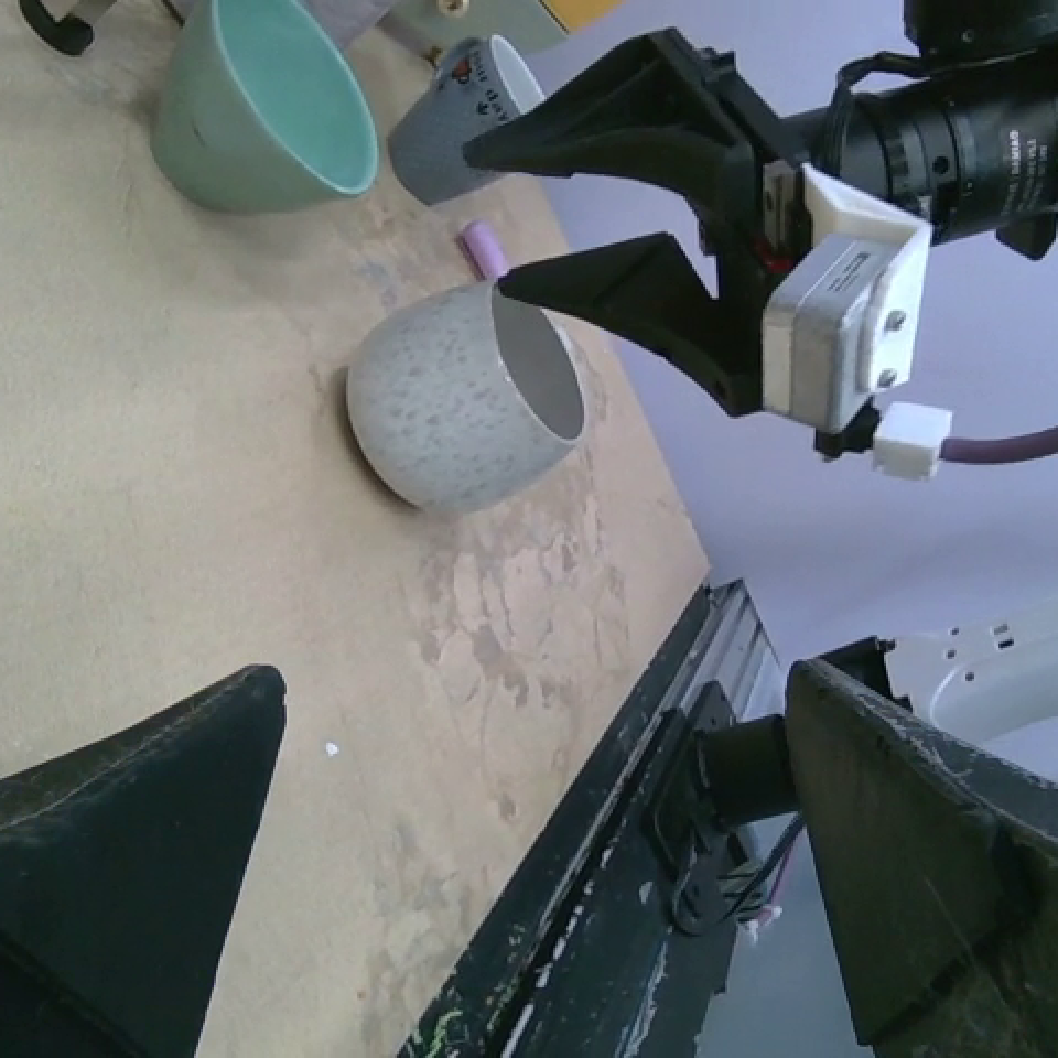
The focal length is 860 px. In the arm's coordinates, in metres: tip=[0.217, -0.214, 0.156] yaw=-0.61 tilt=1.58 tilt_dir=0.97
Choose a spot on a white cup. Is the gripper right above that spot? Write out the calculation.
White cup: pixel (468, 406)
Where the gripper would land: (34, 868)
Offset right in the picture ≈ 0.056 m
Offset up in the picture ≈ 0.188 m
Picture right, in the arm's axes = (cos(yaw), sin(yaw)) = (cos(-0.61), sin(-0.61)) = (0.820, -0.573)
Picture up, in the arm's axes = (-sin(yaw), cos(yaw)) = (0.573, 0.820)
Move = offset right * picture right + offset up * picture up = 0.056 * (0.820, -0.573) + 0.188 * (0.573, 0.820) = (0.154, 0.122) m
Target = tip + move = (0.217, -0.214) + (0.154, 0.122) = (0.371, -0.092) m
Distance to move = sqrt(0.154^2 + 0.122^2) = 0.196 m
Lined up (within 0.02 m)? 0.196 >= 0.02, so no
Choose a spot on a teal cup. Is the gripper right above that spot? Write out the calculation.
Teal cup: pixel (263, 131)
Where the gripper would land: (34, 868)
Offset right in the picture ≈ -0.058 m, after correcting for the viewing angle (in raw pixels, the point is right of the landing spot)
Offset up in the picture ≈ 0.225 m
Picture right, in the arm's axes = (cos(yaw), sin(yaw)) = (cos(-0.61), sin(-0.61)) = (0.820, -0.573)
Picture up, in the arm's axes = (-sin(yaw), cos(yaw)) = (0.573, 0.820)
Move = offset right * picture right + offset up * picture up = -0.058 * (0.820, -0.573) + 0.225 * (0.573, 0.820) = (0.081, 0.218) m
Target = tip + move = (0.217, -0.214) + (0.081, 0.218) = (0.298, 0.004) m
Distance to move = sqrt(0.081^2 + 0.218^2) = 0.233 m
Lined up (within 0.02 m)? 0.233 >= 0.02, so no
